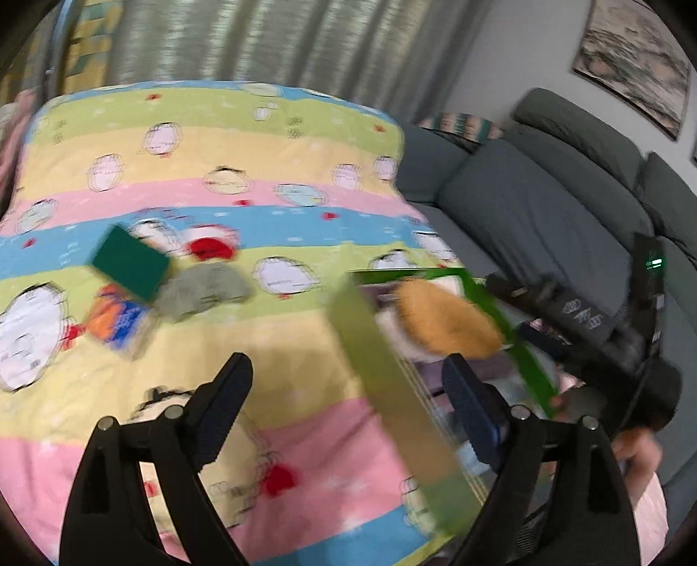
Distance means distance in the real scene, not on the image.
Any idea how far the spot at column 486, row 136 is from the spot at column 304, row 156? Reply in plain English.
Roughly 30.2 in.

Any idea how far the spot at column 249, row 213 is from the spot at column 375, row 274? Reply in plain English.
Roughly 10.5 in.

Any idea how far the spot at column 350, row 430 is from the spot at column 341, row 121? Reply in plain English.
Roughly 25.4 in.

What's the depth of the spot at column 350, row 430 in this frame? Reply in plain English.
Roughly 8.7 in.

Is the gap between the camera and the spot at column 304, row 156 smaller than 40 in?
Yes

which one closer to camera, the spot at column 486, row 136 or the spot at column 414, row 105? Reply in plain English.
The closer one is the spot at column 486, row 136.

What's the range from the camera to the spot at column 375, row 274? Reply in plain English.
10.9 in.

